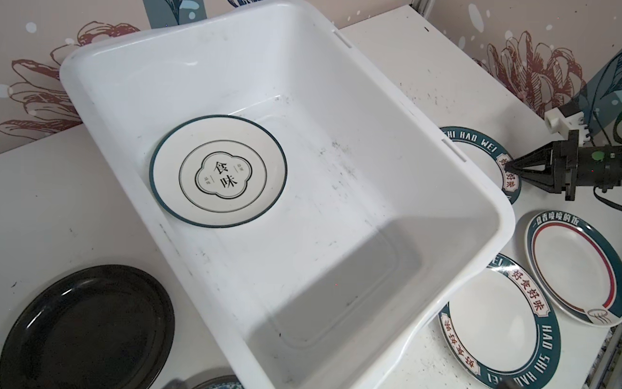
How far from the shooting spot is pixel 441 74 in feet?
2.24

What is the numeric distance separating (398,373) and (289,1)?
48.2 centimetres

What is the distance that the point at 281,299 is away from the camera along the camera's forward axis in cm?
39.9

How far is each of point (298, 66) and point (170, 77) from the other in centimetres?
18.5

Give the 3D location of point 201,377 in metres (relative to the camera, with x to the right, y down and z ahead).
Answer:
(-0.116, 0.185, 0.352)

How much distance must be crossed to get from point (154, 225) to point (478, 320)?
409 millimetres

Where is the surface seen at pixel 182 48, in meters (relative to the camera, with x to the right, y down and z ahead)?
(-0.156, -0.167, 0.421)

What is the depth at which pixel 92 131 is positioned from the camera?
12.50 inches

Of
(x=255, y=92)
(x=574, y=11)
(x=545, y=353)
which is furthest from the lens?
(x=574, y=11)

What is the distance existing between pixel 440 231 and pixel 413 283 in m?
0.08

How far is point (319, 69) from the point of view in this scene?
48.6 cm

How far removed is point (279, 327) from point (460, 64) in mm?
655

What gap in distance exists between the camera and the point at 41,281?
0.38 metres

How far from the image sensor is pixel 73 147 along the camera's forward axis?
1.553 ft

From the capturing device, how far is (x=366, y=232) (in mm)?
462

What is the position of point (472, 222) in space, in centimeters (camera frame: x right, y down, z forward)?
(19.2, 3.1, 36.3)

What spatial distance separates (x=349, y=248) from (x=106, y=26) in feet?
1.39

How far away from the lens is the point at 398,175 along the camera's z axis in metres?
0.45

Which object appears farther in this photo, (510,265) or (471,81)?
(471,81)

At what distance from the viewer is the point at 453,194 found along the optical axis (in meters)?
0.38

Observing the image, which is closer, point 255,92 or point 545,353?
point 545,353

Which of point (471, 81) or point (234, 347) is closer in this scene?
point (234, 347)

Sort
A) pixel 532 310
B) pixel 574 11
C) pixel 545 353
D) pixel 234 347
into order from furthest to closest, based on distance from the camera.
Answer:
1. pixel 574 11
2. pixel 532 310
3. pixel 545 353
4. pixel 234 347
